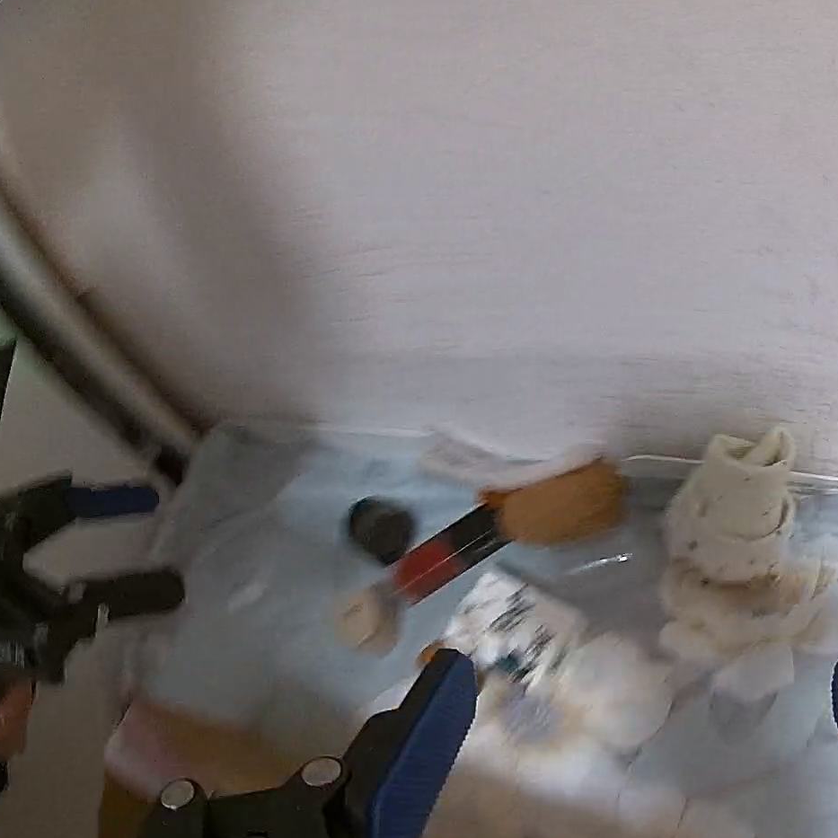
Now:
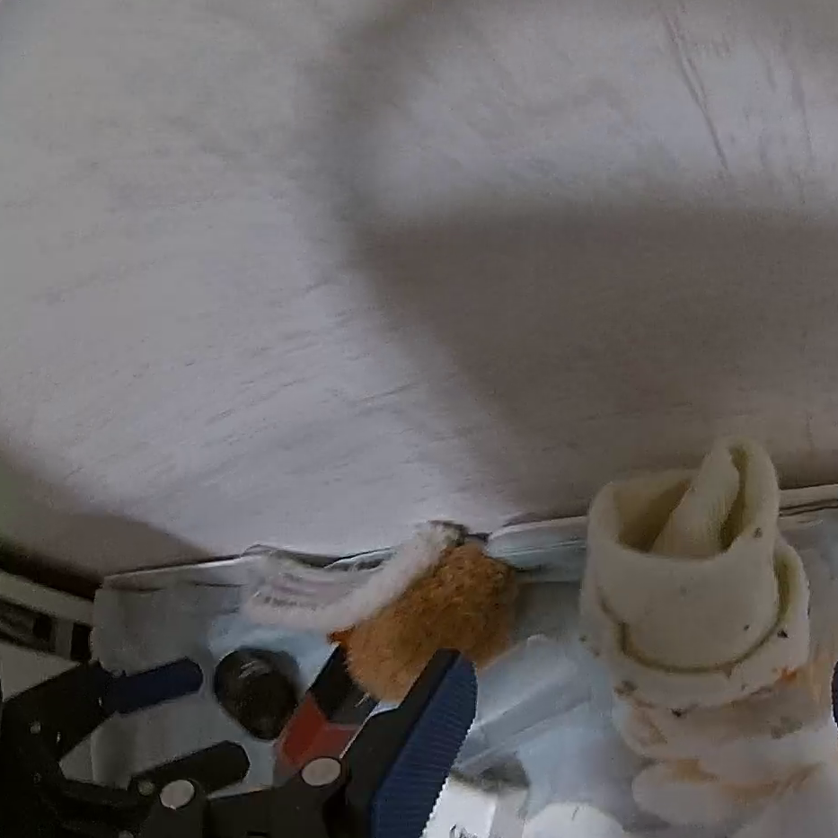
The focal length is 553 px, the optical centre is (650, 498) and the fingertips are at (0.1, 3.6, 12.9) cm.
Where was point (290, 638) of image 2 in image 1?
[436, 494]
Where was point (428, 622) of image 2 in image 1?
[562, 501]
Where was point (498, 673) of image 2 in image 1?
[596, 541]
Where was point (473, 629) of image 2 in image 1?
[588, 513]
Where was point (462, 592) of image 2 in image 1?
[590, 488]
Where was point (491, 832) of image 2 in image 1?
[563, 637]
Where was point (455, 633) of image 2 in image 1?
[576, 512]
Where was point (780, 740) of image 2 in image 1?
[757, 619]
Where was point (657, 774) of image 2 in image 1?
[677, 627]
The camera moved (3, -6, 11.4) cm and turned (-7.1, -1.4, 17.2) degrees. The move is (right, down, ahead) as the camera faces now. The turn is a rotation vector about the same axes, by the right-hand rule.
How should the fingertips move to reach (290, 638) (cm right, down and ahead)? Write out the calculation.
Same point in image 1: (436, 494)
Lens distortion: too large to triangulate
Depth by eye: about 21.0 cm
Right of the camera: about -16.6 cm
Down from the camera: about 6.5 cm
From the fingertips = (right, down, depth) - fingertips = (-16.6, 6.5, 21.0) - (0.1, 3.6, 12.9) = (-16.7, 2.9, 8.1) cm
Is that point where the fingertips would close? no
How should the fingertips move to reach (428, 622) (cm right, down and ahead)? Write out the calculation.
Same point in image 1: (562, 501)
Lens distortion: significant, but it mostly cancels in the depth
Without the rotation = (562, 501) rotated by (7.1, 1.4, -17.2) degrees = (570, 457)
Shift in y = 457 - 622 = -165 px
Pixels from centre = 457 - 498 = -41 px
Depth = (focal length * move down - pixels from centre * move ahead) / shift = (553 * (-6) - (-41) * 11.4) / (-165) = (-3318 - (-467.4)) / (-165) = -2850.6 / (-165) = 17.3 cm
Right of the camera: about -7.5 cm
Down from the camera: about 4.2 cm
From the fingertips = (right, down, depth) - fingertips = (-7.5, 4.2, 17.3) - (0.1, 3.6, 12.9) = (-7.6, 0.6, 4.4) cm
Is that point where the fingertips would close? no
